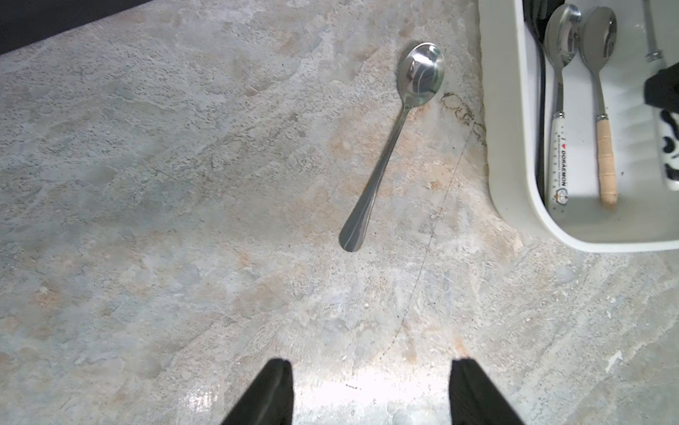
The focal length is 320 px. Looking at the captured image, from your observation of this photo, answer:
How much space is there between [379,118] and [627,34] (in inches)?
9.79

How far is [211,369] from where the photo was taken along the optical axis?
231 millimetres

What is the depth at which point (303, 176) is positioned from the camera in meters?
0.24

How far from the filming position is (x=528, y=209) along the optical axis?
20.1cm

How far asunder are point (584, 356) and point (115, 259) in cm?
36.2

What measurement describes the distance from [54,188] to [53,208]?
1.2 centimetres

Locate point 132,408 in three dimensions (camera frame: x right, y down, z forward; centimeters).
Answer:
(-12.9, 11.5, 22.5)

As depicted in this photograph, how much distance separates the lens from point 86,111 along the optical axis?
0.23m

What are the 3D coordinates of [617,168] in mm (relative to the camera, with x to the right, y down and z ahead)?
(257, -38, 270)

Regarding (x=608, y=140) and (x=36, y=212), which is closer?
(x=36, y=212)

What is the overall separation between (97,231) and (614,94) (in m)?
0.43

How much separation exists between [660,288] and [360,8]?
352 millimetres

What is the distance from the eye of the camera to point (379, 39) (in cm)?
25.3

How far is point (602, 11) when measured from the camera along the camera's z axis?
0.847 feet

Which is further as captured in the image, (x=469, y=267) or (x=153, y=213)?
(x=469, y=267)

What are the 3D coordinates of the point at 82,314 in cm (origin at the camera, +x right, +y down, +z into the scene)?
(-16.0, 5.9, 22.4)

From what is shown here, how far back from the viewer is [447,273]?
24.9cm

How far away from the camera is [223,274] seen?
233 millimetres

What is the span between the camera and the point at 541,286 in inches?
10.08

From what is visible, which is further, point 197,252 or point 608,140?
point 608,140

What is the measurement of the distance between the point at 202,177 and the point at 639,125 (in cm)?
36.6
